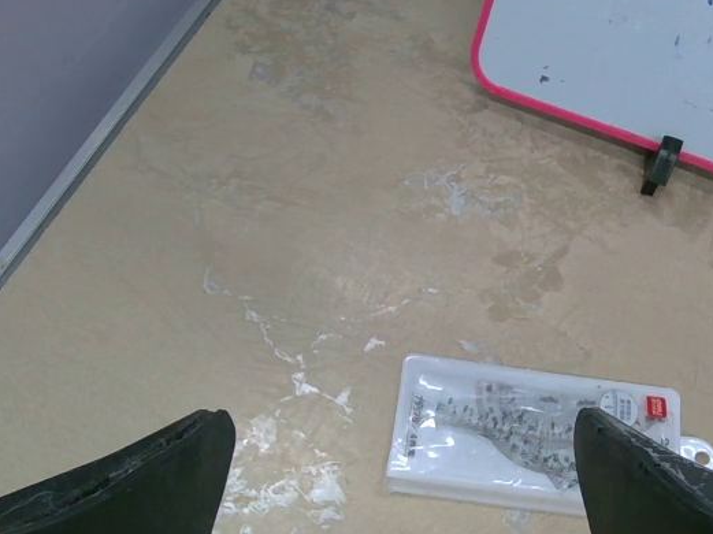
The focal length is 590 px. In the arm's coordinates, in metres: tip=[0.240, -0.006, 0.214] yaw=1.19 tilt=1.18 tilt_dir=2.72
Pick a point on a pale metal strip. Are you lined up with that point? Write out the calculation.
Pale metal strip: pixel (21, 236)
Spot straight below the gripper: (380, 487)
Gap right in the image: about -0.234 m
Gap up in the image: about 0.153 m
Image right, in the arm's axes = (cos(yaw), sin(yaw)) = (cos(1.19), sin(1.19)) = (0.372, 0.928)
Image up, in the arm's axes = (-sin(yaw), cos(yaw)) = (-0.928, 0.372)
Move = gap right * image right + gap up * image up = -0.234 * (0.372, 0.928) + 0.153 * (-0.928, 0.372) = (-0.229, -0.160) m
Goal = tip + move = (0.240, -0.006) + (-0.229, -0.160) = (0.011, -0.166) m
Distance to move = sqrt((-0.229)^2 + (-0.160)^2) = 0.279 m
Lined up (within 0.02 m)? 0.279 >= 0.02, so no
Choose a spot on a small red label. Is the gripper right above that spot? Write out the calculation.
Small red label: pixel (657, 404)
Spot straight below the gripper: (380, 487)
Gap right in the image: about 0.168 m
Gap up in the image: about 0.050 m
Image right, in the arm's axes = (cos(yaw), sin(yaw)) = (cos(1.19), sin(1.19)) = (0.372, 0.928)
Image up, in the arm's axes = (-sin(yaw), cos(yaw)) = (-0.928, 0.372)
Move = gap right * image right + gap up * image up = 0.168 * (0.372, 0.928) + 0.050 * (-0.928, 0.372) = (0.016, 0.175) m
Goal = tip + move = (0.240, -0.006) + (0.016, 0.175) = (0.256, 0.169) m
Distance to move = sqrt(0.016^2 + 0.175^2) = 0.176 m
Lined up (within 0.02 m)? 0.176 >= 0.02, so no
